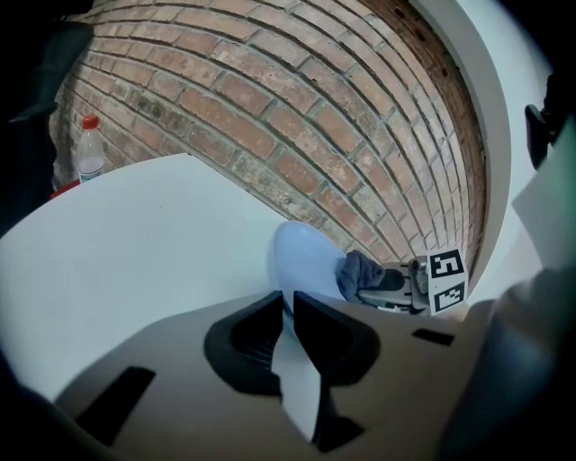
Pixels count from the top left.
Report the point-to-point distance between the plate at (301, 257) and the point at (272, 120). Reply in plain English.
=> Roughly 25.7 cm.
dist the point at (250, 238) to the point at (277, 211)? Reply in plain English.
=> I get 13.4 cm.
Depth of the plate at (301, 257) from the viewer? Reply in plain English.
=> Somewhere near 21.9 cm.
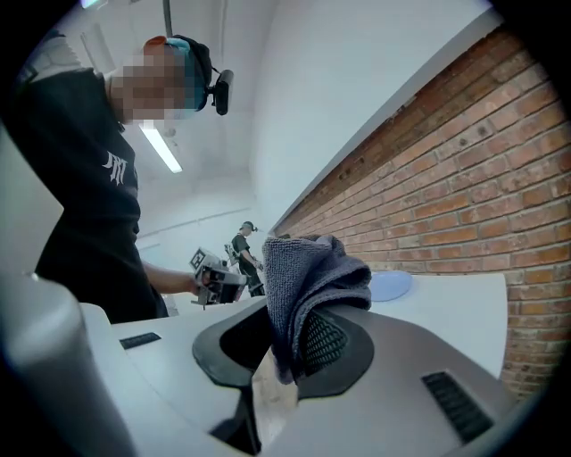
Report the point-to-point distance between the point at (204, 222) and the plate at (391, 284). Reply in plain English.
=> Roughly 309.0 cm.
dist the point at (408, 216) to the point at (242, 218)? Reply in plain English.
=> I get 283.3 cm.
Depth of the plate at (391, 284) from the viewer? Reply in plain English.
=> Somewhere near 50.7 cm.
